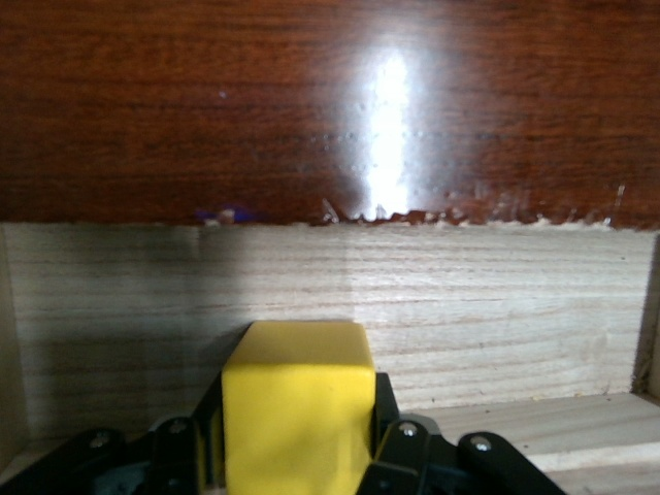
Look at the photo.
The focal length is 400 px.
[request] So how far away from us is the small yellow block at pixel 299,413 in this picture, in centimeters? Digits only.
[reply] 12.6
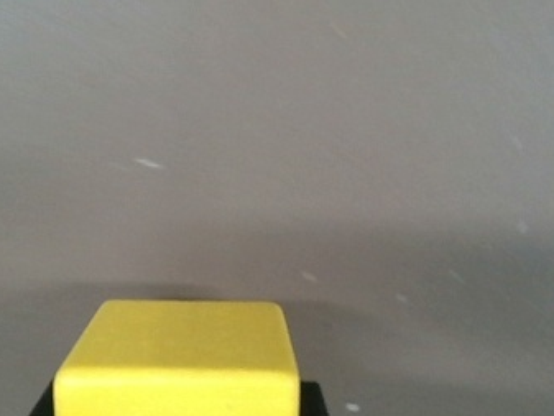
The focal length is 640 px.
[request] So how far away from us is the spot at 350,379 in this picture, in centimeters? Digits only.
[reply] 21.3
